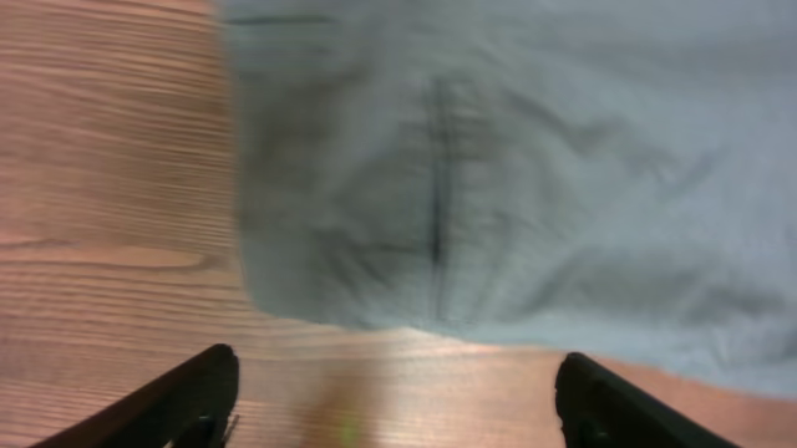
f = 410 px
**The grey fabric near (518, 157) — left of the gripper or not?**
no

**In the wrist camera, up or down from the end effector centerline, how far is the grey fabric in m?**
0.011 m up

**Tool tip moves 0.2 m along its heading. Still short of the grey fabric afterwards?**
no

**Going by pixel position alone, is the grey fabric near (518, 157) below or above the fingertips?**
above

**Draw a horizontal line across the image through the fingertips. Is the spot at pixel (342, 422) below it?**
yes

